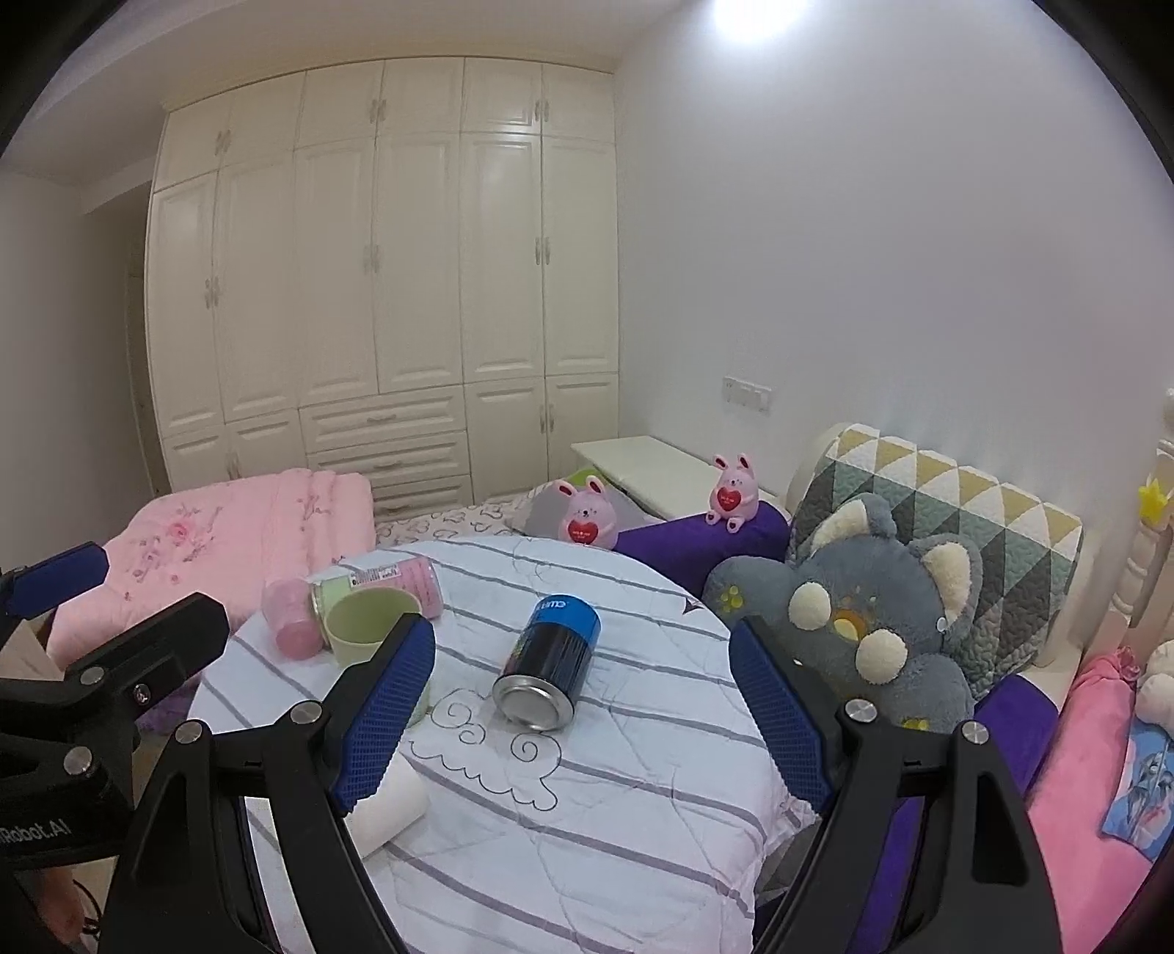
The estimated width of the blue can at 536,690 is 6.0 cm.
